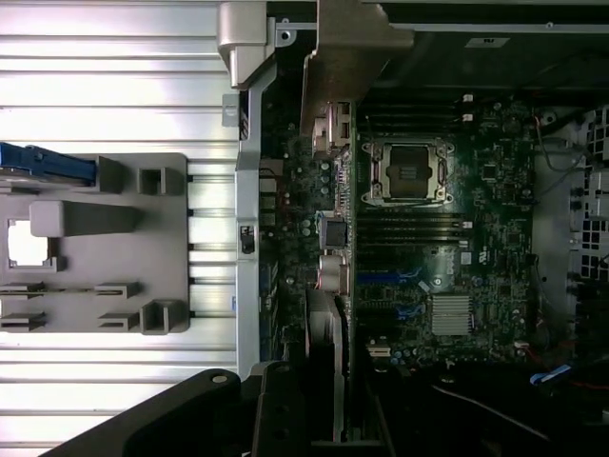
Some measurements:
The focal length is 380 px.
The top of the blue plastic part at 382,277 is 2 cm above the table.
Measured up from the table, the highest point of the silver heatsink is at 2 cm.
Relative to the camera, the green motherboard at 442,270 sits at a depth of 42 cm.
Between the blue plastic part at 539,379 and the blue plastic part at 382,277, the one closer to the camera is the blue plastic part at 539,379.
